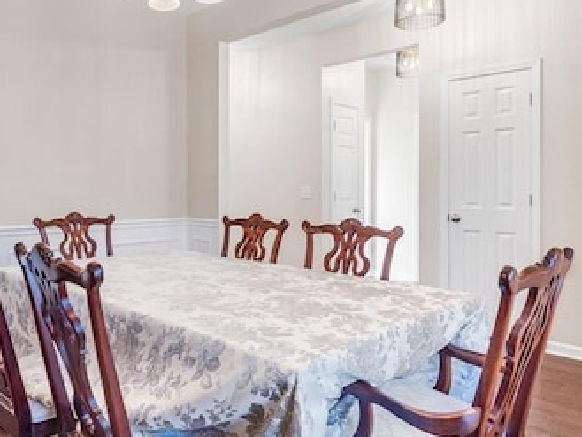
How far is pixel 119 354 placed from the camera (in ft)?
5.36

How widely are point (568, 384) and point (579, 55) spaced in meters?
2.07

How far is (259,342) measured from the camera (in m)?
1.32

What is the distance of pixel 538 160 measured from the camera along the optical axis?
12.7 feet

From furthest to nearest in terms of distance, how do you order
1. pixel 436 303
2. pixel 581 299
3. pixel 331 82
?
pixel 331 82 → pixel 581 299 → pixel 436 303

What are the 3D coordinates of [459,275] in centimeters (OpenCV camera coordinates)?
(128, 43, 433)

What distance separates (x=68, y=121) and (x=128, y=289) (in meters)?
2.22

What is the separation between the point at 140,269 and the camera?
7.56ft

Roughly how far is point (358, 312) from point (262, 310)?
286 millimetres

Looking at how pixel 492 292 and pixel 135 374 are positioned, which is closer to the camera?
pixel 135 374

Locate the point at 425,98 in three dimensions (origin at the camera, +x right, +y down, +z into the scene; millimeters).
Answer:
(1076, -988, 4450)

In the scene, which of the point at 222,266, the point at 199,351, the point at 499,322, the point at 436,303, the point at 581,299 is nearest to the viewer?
the point at 499,322

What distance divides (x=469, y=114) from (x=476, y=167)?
0.41 metres

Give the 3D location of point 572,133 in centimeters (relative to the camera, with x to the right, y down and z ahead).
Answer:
(185, -57, 374)

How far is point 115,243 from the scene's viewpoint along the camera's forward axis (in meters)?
3.97

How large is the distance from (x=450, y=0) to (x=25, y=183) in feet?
11.3

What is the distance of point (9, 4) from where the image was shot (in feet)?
10.8

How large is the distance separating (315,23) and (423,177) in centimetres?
171

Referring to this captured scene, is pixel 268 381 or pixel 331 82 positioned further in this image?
pixel 331 82

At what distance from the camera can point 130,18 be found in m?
3.97

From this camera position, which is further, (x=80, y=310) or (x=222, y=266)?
(x=222, y=266)

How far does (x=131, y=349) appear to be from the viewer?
62.6 inches

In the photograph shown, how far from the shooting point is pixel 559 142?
3792 millimetres
